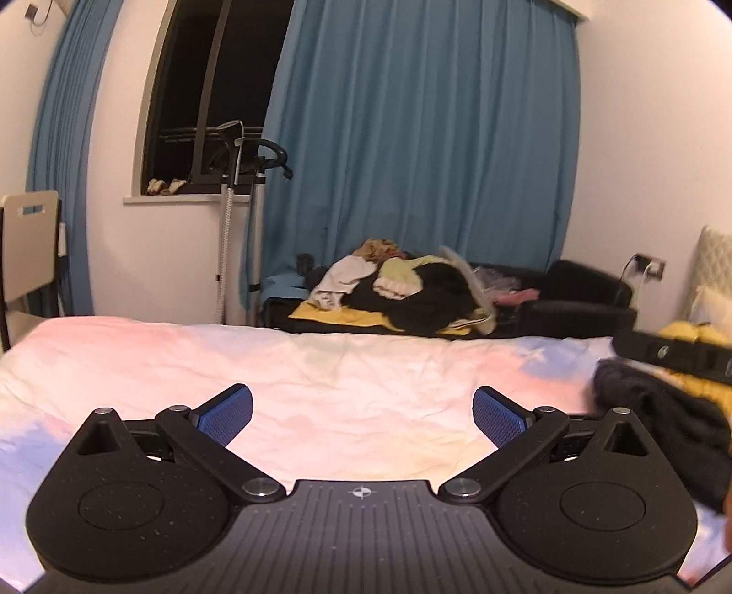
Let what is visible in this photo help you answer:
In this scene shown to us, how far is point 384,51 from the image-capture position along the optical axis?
4.248ft

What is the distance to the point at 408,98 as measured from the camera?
55.60 inches

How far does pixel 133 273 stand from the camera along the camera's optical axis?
4.856ft

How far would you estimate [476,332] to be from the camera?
1242mm

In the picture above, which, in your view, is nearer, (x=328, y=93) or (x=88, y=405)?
(x=88, y=405)

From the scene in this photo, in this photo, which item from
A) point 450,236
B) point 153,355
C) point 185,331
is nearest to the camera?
point 153,355

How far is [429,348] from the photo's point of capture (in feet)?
2.066

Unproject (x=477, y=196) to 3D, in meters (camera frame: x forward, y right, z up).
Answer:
(1.607, 0.585, 0.555)

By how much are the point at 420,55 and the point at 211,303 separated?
5.279 feet

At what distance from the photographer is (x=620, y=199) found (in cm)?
135.3

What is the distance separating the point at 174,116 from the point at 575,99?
2264mm

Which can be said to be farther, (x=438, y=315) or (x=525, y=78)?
(x=525, y=78)

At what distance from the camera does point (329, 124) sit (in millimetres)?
1394

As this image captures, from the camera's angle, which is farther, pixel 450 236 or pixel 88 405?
pixel 450 236

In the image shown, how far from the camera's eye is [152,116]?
1.335m

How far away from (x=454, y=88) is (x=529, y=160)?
57.0 cm

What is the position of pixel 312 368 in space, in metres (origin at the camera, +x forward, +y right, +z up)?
(0.514, -0.075, -0.095)

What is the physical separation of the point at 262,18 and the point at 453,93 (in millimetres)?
1074

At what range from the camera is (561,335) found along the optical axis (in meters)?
1.103

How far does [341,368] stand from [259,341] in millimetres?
149

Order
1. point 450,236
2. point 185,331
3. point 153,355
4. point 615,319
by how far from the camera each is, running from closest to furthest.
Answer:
point 153,355
point 185,331
point 615,319
point 450,236

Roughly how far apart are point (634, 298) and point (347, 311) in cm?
136.7

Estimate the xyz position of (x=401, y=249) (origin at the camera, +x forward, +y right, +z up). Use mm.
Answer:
(1655, 194, 277)
